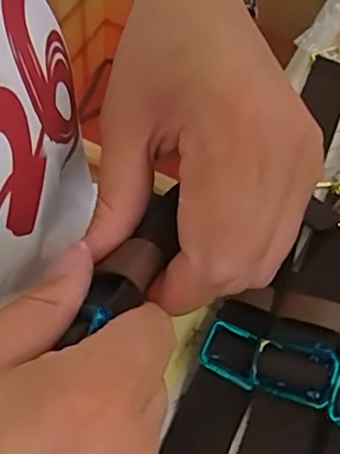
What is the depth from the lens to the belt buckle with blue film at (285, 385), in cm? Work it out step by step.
Edges: (253, 356), (335, 382)
Real span across the view ≈ 4.7 cm
Span in pixels = √((335 - 253)² + (382 - 356)²) = 86 px
Focal length ≈ 580 px
Distance from the camera = focal length · real span / span in pixels = 580 · 4.7 / 86 = 31.7 cm
